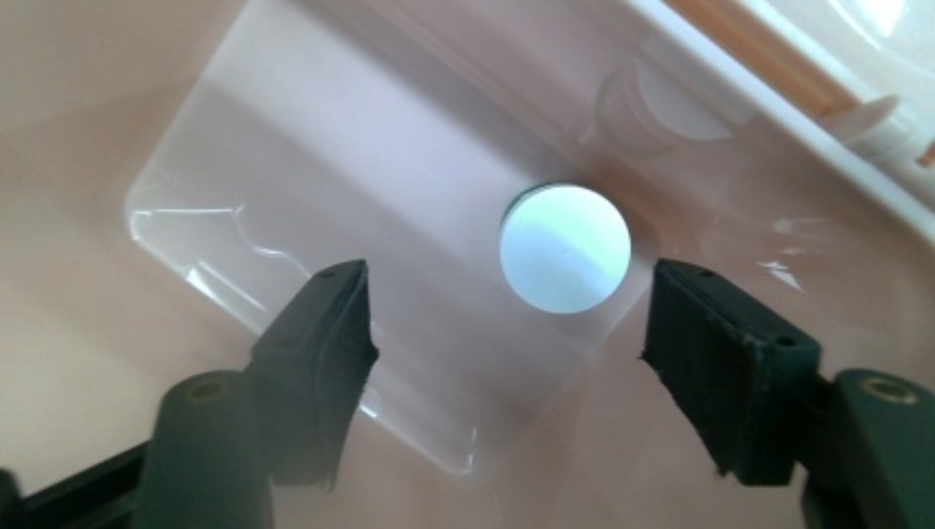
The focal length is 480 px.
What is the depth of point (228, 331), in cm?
20.7
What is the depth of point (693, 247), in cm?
19.3
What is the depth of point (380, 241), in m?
0.208
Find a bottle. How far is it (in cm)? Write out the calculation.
Pixel: (565, 245)
Edges: (499, 249), (631, 249)
Apparent size = 631 − 499 = 132 px
True size ≈ 4.1 cm
Distance from the camera = focal length × true size / apparent size = 480 × 4.1 / 132 = 14.9 cm
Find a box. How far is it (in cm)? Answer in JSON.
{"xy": [331, 142], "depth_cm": 20.3}
